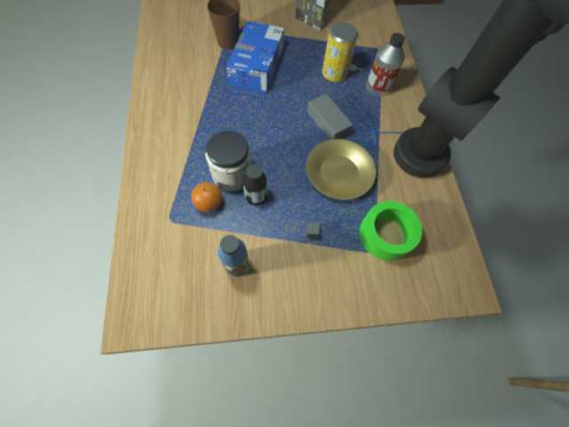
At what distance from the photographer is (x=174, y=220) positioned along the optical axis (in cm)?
67.0

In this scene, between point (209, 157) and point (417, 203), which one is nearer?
point (209, 157)

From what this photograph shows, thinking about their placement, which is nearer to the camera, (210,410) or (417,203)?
(417,203)

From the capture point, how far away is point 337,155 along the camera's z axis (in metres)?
0.74

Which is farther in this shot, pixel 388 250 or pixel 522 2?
pixel 388 250

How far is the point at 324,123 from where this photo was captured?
0.75 metres

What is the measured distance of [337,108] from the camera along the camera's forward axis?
759mm

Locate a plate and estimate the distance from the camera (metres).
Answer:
(340, 169), 0.731 metres

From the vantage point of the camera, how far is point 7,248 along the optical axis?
4.420 ft

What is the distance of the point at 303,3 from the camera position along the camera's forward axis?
88.0 centimetres

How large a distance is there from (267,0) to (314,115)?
0.45 metres

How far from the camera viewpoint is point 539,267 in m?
1.41

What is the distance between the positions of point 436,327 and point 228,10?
51.59 inches

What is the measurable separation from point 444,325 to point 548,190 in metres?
0.89

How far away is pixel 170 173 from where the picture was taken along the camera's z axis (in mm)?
715

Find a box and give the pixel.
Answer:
[255,57]

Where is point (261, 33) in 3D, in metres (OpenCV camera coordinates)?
(-0.057, -0.452, 0.817)

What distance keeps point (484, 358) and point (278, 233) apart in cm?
110.6

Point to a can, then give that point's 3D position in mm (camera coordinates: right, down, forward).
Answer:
(339, 51), at (127, -376, 753)

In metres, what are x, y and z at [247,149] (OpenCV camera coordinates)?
(-0.071, -0.122, 0.623)
